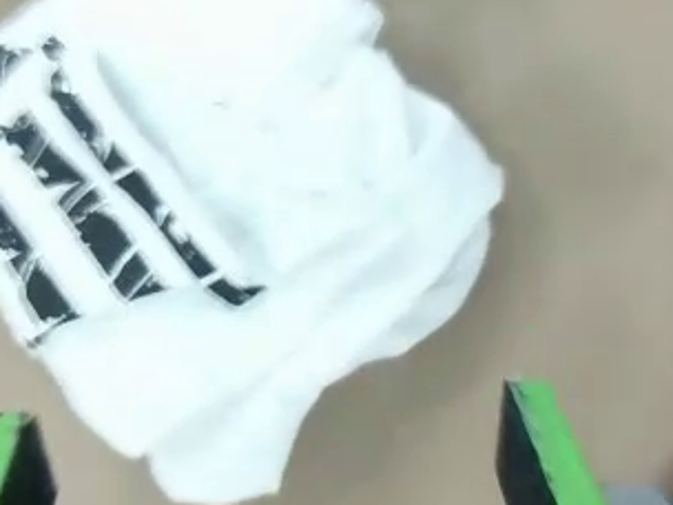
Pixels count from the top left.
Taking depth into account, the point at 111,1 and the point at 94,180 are 79mm apart.
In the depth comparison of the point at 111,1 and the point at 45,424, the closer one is the point at 111,1.
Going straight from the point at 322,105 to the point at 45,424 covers 230mm.
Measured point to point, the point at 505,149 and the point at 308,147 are 98mm apart.
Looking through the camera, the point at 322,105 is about 323mm away.
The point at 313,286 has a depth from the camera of 327mm.
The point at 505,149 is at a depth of 363mm.
